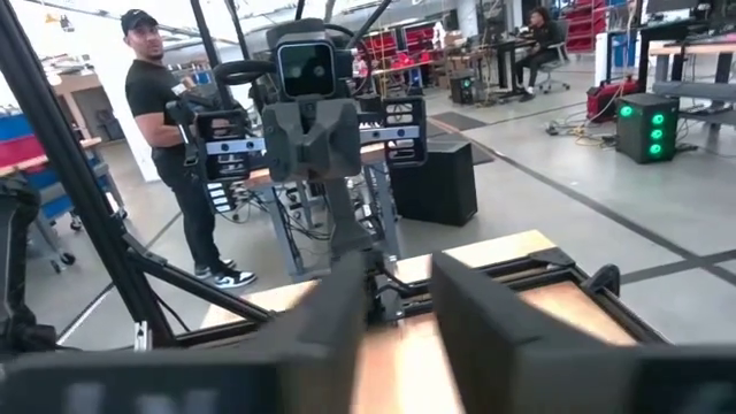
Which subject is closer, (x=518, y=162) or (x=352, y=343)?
(x=352, y=343)

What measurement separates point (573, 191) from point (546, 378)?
3228 millimetres

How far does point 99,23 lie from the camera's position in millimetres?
4214

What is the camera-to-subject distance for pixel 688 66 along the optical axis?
10.832 feet

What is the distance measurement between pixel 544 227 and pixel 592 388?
105.70 inches

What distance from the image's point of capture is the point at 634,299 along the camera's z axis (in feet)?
5.630

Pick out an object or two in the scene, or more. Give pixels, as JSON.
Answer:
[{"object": "person", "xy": [173, 137]}]

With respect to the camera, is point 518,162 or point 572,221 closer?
point 572,221

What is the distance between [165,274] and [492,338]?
62.8 cm

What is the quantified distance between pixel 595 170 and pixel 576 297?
9.962 feet

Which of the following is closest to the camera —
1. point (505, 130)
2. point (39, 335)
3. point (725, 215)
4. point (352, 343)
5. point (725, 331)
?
point (352, 343)

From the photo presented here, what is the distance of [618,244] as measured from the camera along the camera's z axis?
84.11 inches

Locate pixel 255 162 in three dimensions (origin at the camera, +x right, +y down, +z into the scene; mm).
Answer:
(-98, -36, 331)

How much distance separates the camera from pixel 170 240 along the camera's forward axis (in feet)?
10.966

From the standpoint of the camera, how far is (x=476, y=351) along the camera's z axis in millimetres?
74

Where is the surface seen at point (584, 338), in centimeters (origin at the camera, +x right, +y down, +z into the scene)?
(3.5, 2.2, 6.0)

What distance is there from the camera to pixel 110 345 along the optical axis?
83.90 inches

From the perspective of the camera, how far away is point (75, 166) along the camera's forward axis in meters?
0.522
